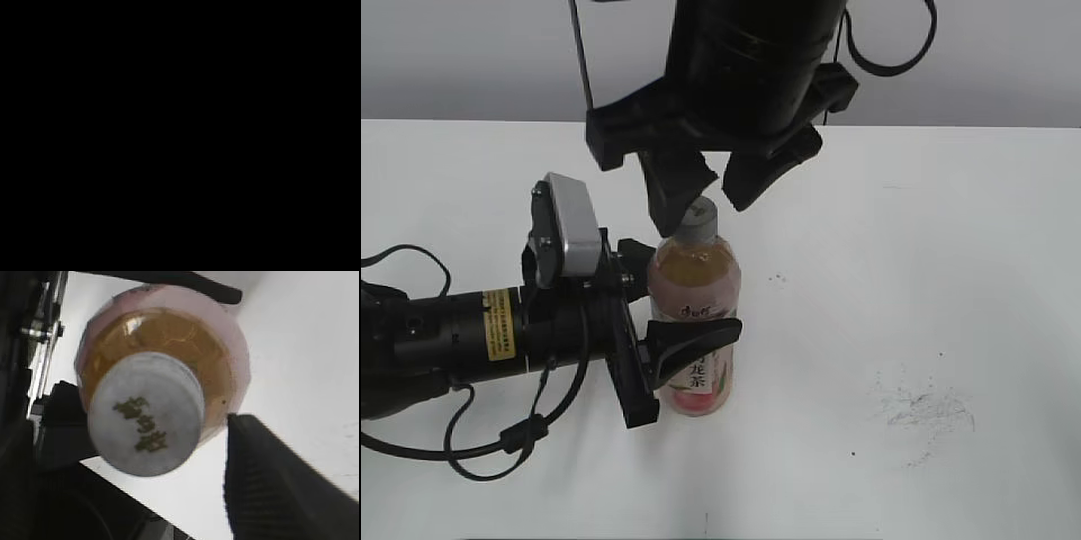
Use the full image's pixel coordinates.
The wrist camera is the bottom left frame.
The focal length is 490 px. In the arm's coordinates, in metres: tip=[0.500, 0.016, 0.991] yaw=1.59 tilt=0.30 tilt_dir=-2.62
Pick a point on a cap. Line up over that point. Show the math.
Cap: pixel (144, 413)
Going straight down, the gripper lands at: (131, 453)
Gap right in the image ≈ 0.003 m
Gap up in the image ≈ 0.010 m
Image right, in the arm's axes = (cos(yaw), sin(yaw)) = (cos(1.59), sin(1.59)) = (-0.019, 1.000)
Image up, in the arm's axes = (-sin(yaw), cos(yaw)) = (-1.000, -0.019)
Move = gap right * image right + gap up * image up = 0.003 * (-0.019, 1.000) + 0.010 * (-1.000, -0.019) = (-0.010, 0.003) m
Goal = tip + move = (0.500, 0.016) + (-0.010, 0.003) = (0.490, 0.019) m
Length of the move = sqrt((-0.010)^2 + 0.003^2) = 0.010 m
Lined up before the move (within 0.02 m)? 0.010 < 0.02, so yes
